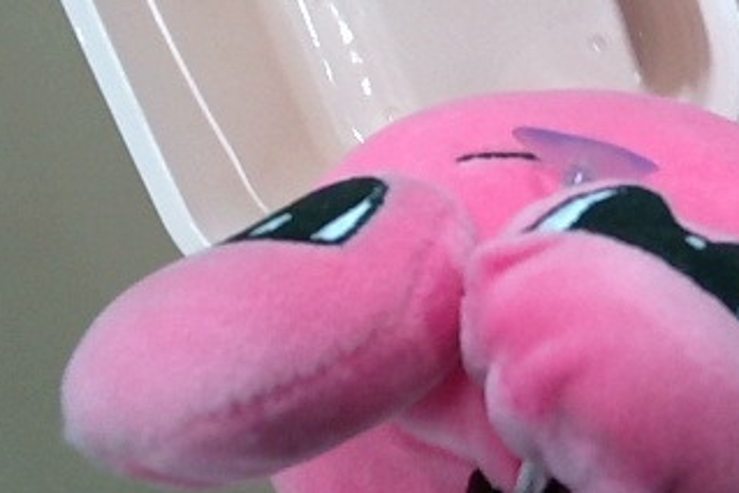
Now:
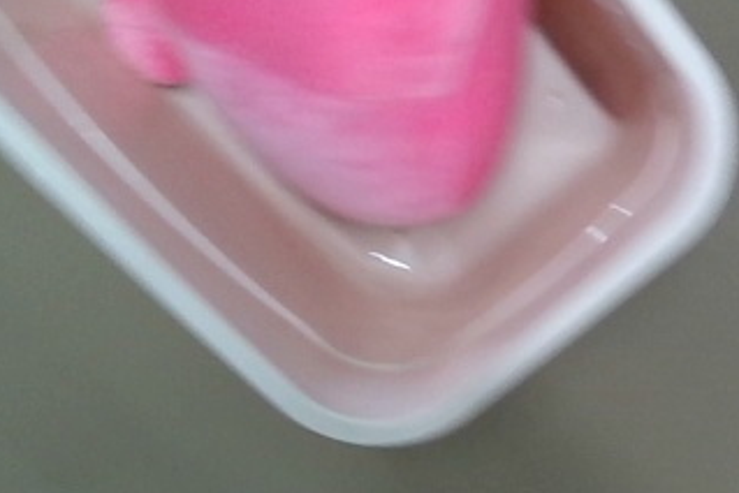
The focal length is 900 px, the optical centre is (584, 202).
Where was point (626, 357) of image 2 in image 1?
hidden
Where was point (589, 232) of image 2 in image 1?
hidden
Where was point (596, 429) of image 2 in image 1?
hidden
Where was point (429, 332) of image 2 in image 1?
hidden
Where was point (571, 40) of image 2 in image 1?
out of view
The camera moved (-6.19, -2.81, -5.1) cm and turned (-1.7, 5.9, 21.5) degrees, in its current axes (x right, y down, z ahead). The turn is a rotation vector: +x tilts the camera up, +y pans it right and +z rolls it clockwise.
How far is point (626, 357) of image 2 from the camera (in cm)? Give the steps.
In image 1: hidden, so can't triangulate
Depth: about 55.6 cm
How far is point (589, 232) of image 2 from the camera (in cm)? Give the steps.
In image 1: hidden, so can't triangulate
Depth: about 44.8 cm
